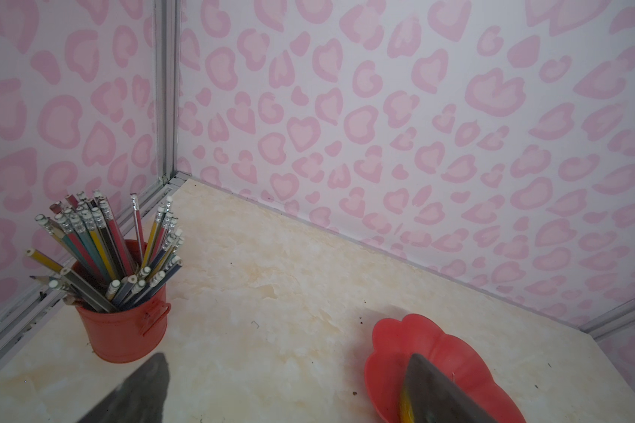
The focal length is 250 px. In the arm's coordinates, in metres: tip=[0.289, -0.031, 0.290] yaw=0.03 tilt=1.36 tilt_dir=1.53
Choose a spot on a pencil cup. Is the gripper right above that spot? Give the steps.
Pencil cup: pixel (121, 330)
Spot straight below the gripper: below the picture
Error right in the picture ~ -0.119 m
Error up in the picture ~ 0.104 m
Picture right, in the arm's axes = (cos(yaw), sin(yaw)) = (cos(0.03), sin(0.03)) = (1.000, 0.030)
Picture up, in the arm's axes = (-sin(yaw), cos(yaw)) = (-0.030, 1.000)
Move = error right * picture right + error up * picture up = -0.119 * (1.000, 0.030) + 0.104 * (-0.030, 1.000) = (-0.122, 0.100) m
Target = tip + move = (0.289, -0.031) + (-0.122, 0.100) = (0.167, 0.069) m
Length of the move = sqrt((-0.122)**2 + 0.100**2) = 0.158 m
Lined up (within 0.02 m)? 0.158 >= 0.02, so no
